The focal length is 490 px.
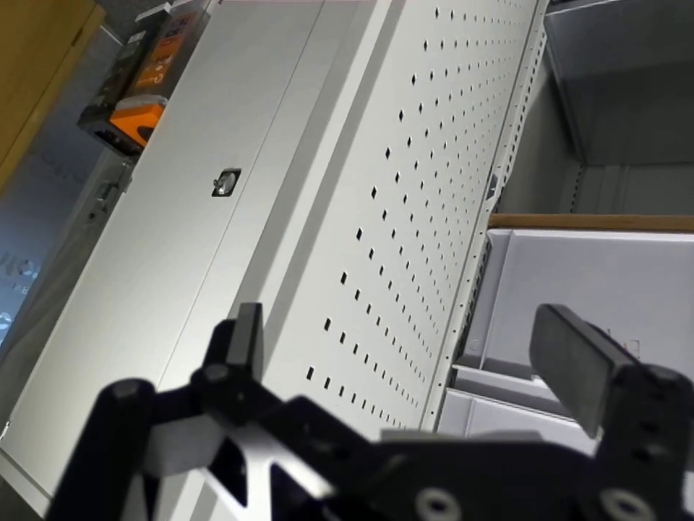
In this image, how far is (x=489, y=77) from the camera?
2.468 feet

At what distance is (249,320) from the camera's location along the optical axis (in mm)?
143

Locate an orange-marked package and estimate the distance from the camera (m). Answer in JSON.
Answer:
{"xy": [142, 116], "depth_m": 1.913}

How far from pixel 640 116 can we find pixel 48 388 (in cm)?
182.4

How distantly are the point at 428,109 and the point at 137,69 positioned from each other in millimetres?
2009

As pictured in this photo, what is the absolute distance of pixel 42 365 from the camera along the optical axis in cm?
151.9

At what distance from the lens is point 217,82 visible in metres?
1.708

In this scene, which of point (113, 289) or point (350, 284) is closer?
point (350, 284)

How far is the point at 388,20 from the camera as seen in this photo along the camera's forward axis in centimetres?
37.5

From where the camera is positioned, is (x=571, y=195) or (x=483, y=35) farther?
(x=571, y=195)

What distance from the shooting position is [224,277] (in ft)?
4.073

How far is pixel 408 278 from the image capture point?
0.545 metres

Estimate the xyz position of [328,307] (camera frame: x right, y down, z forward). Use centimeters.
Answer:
(-1.4, 3.5, 36.2)

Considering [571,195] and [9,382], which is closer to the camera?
[571,195]

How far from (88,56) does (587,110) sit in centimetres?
233.7

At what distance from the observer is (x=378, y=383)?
520 millimetres

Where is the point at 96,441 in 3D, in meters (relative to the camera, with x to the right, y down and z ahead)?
(-0.047, 0.034, 0.089)

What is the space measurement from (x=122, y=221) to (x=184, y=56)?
30.43 inches
